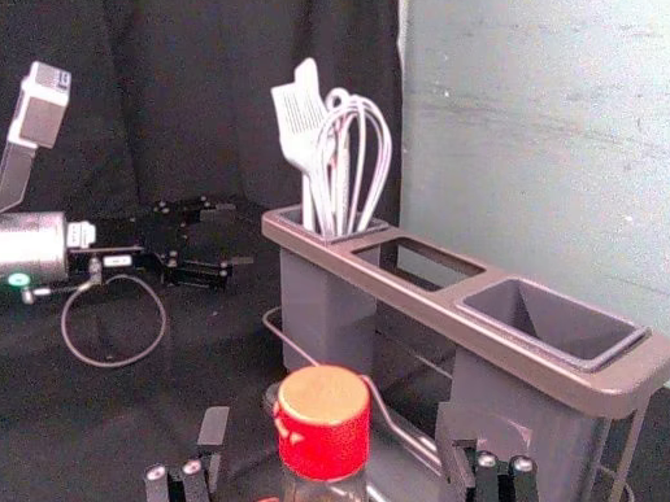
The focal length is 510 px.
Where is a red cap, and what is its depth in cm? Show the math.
Location: (321, 407)
Opposite edges: (322, 366), (322, 479)
Span in the image = 479 − 366 = 113 px
True span ≈ 3.4 cm
Depth = focal length × true span ÷ span in the image = 510 × 3.4 ÷ 113 = 15.3 cm
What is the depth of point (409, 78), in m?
0.942
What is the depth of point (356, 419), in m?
0.151
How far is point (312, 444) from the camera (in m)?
0.151
